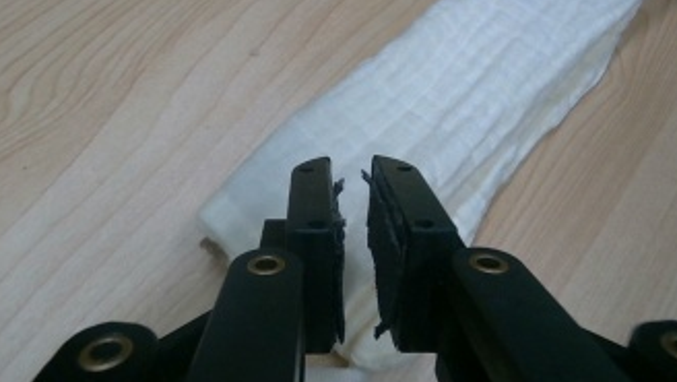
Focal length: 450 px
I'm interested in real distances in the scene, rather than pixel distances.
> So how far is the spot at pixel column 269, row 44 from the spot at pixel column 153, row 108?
5.6 cm
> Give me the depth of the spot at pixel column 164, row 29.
18.6 cm
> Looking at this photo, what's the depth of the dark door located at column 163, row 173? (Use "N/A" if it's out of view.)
N/A
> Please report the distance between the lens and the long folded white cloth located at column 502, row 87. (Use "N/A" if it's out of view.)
17.5 cm
